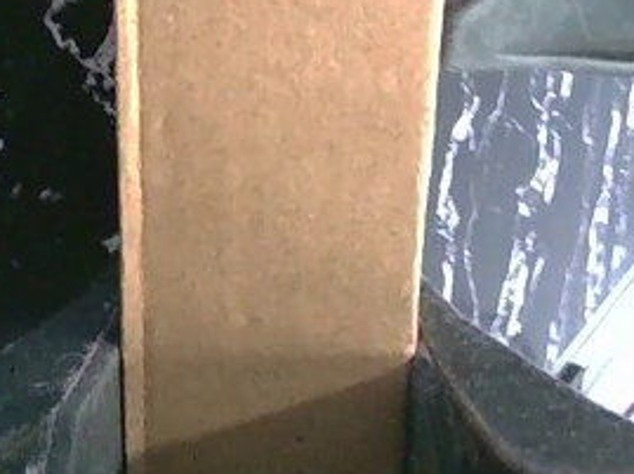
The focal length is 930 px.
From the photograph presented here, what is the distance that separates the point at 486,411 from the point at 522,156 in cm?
36.1

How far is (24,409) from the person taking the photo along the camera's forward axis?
82 mm

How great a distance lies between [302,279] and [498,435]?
0.098 ft

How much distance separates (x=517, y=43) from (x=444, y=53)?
0.059 feet

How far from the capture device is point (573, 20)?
197 mm

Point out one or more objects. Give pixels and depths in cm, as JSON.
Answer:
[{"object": "box wall", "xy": [281, 20], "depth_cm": 8.9}]

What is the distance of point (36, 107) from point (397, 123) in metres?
0.109

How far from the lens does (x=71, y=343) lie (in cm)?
9.9

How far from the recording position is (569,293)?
1.843 ft

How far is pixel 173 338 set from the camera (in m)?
0.098

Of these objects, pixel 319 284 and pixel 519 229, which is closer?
pixel 319 284

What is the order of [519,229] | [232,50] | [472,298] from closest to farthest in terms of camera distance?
[232,50] → [472,298] → [519,229]

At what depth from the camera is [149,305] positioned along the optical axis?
0.097m

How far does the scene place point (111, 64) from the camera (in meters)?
0.195

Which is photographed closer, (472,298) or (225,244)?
(225,244)

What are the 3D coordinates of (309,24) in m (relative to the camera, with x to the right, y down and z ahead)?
(-0.001, -0.021, 0.089)

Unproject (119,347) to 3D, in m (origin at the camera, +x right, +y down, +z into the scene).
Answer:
(-0.022, 0.012, 0.102)

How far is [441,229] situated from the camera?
37.1 cm
